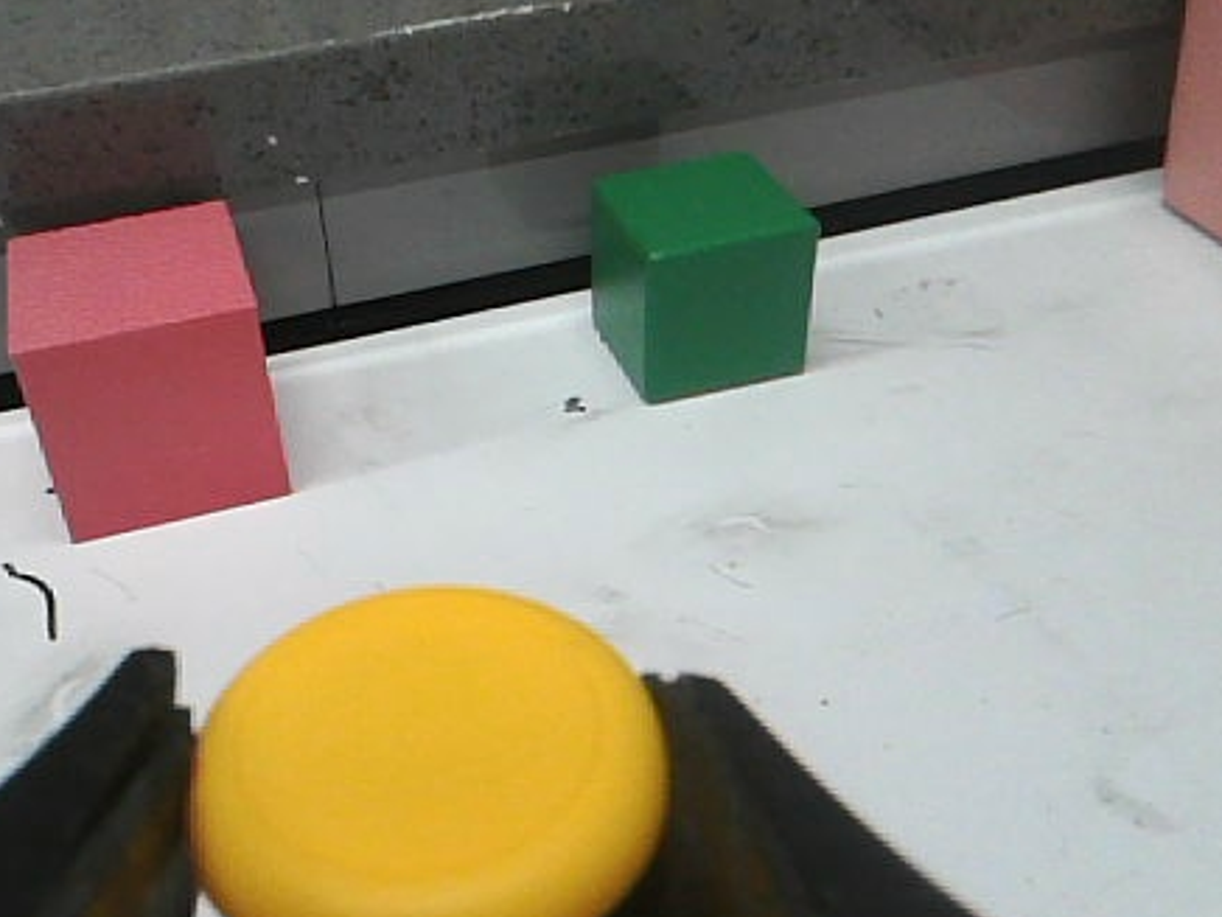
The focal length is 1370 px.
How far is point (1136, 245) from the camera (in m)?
0.432
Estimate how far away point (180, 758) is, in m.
0.107
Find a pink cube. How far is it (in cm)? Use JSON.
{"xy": [138, 357], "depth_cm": 33.1}
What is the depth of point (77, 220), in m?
0.383
